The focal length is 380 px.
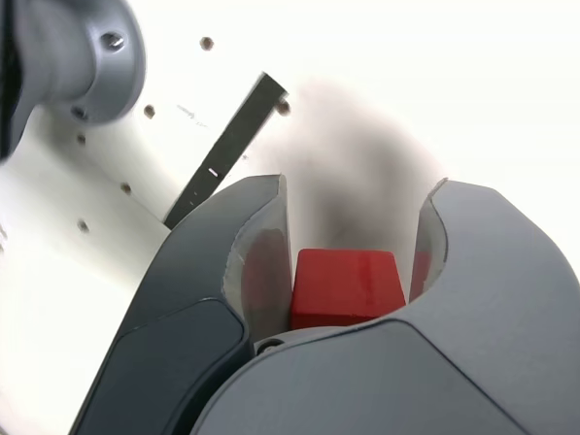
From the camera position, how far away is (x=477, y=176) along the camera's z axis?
23.6 centimetres

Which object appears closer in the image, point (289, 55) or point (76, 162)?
point (289, 55)

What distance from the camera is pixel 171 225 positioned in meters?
0.311

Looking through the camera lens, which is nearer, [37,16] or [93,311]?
[37,16]

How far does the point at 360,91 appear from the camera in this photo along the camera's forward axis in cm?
23.2

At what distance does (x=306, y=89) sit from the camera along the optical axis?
0.784ft

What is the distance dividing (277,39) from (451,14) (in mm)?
99

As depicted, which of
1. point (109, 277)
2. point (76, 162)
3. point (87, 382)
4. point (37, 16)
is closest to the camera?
point (37, 16)

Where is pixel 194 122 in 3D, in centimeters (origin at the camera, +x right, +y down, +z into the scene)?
(-6.7, -6.7, 26.7)

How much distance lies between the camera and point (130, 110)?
275 mm

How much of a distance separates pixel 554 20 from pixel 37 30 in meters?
0.276

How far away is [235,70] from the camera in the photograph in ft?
0.802

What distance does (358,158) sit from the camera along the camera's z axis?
0.249 meters

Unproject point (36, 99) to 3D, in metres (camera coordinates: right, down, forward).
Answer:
(-0.146, -0.068, 0.213)

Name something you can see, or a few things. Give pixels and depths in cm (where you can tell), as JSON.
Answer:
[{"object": "red cube", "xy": [348, 286]}, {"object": "strip", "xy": [230, 147], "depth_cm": 26.8}]

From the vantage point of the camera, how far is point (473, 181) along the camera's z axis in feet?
0.779

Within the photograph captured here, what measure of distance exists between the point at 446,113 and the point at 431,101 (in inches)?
0.44

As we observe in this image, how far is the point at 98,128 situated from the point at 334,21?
192 millimetres
